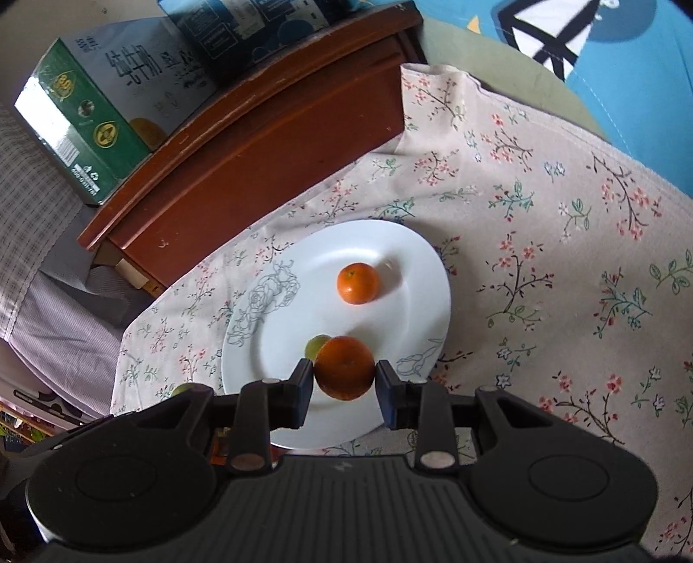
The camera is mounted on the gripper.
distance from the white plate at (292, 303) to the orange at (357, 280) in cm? 8.1
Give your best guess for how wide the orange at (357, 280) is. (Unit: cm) 3.2
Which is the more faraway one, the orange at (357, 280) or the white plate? white plate
